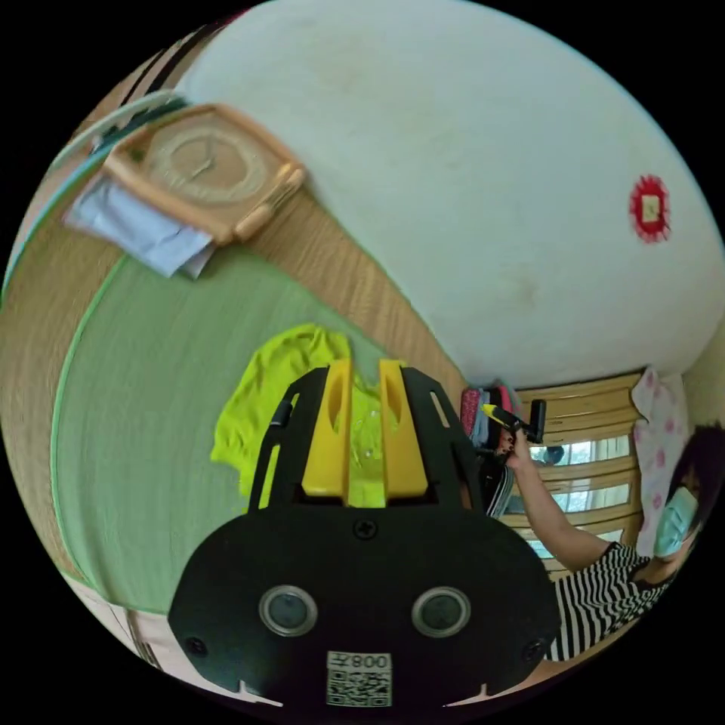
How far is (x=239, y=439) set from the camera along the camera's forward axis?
0.320 metres

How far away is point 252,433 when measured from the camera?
1.104ft

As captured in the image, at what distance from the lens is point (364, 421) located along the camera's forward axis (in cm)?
61.6
